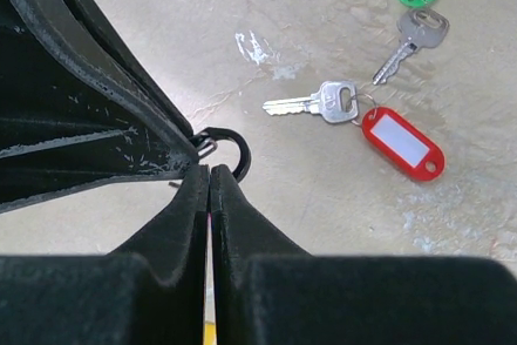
**Question:** Is the horizontal gap from the red-tag key @ (386, 129) to the right edge bigger than half the image width? Return JSON.
**Answer:** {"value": "no"}

**Question:** Stitching this image onto the right end of a panorama, would the red-tag key @ (386, 129) sit nearer the stitch line than the far edge? Return JSON.
**Answer:** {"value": "no"}

